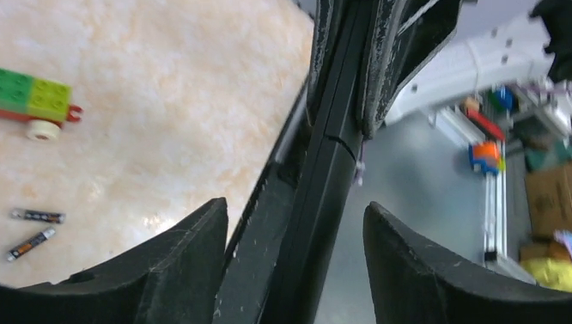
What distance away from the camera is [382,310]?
11.4 centimetres

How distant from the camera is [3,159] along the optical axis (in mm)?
357

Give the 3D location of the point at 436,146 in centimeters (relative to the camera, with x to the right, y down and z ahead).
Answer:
(32.7, -3.4, 79.7)

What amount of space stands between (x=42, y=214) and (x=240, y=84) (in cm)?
30.7

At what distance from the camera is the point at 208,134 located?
19.48 inches

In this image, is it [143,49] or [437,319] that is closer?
[437,319]

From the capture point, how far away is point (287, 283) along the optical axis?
10.9cm

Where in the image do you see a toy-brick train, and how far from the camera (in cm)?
[3, 94], 33.3 cm

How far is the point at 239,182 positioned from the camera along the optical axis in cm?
49.8

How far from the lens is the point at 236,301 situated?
1.436 ft

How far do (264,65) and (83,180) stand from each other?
0.322 m

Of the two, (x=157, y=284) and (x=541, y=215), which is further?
(x=541, y=215)

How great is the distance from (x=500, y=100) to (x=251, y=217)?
0.833 m

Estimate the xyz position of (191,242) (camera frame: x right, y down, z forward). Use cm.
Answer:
(-2.6, 2.2, 10.1)

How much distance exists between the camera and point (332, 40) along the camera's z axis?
5.04 inches

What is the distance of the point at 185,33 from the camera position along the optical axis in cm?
52.8

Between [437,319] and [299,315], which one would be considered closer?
[437,319]

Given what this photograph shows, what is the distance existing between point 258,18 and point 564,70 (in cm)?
44.2
